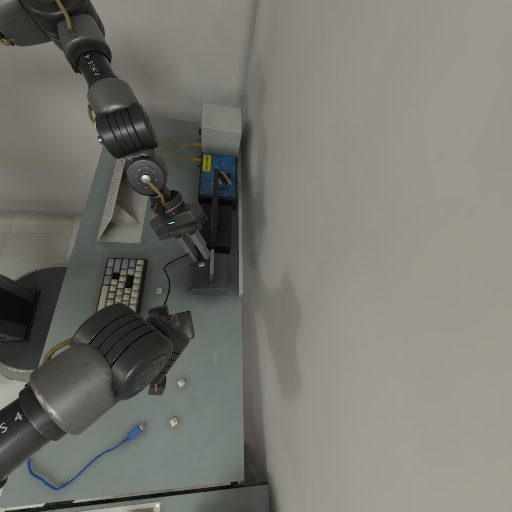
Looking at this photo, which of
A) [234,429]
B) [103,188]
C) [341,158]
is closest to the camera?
[341,158]

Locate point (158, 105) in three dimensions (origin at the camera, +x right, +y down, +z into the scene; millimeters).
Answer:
(-388, -600, 1024)

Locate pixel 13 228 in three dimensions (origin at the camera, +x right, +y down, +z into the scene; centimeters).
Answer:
(-144.4, -16.4, 153.1)

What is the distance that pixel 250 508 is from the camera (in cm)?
58.3

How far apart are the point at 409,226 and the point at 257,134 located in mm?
674

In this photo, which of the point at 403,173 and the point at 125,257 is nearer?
the point at 403,173

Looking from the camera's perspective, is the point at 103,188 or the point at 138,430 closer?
the point at 138,430

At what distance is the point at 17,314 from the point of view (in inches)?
41.25

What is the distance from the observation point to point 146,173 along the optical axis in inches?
18.60

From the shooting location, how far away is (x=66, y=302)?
2.265 ft

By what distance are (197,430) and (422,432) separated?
58.9 centimetres

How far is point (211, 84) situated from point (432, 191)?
103.0 centimetres

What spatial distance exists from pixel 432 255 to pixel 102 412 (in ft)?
1.069

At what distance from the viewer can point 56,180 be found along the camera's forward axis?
1347 mm

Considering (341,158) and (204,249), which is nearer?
(341,158)

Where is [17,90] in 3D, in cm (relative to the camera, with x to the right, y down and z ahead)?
(-86.3, -59.9, 93.0)

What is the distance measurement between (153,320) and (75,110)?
3.609 feet

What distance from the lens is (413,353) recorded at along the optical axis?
0.199 metres

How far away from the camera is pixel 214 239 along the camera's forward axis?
2.314 feet

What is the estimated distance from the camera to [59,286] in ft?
3.964

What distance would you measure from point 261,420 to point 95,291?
585mm

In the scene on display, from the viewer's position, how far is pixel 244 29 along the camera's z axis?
821 mm

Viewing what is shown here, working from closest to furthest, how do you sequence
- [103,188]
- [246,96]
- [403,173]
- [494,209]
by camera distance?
[494,209] → [403,173] → [103,188] → [246,96]
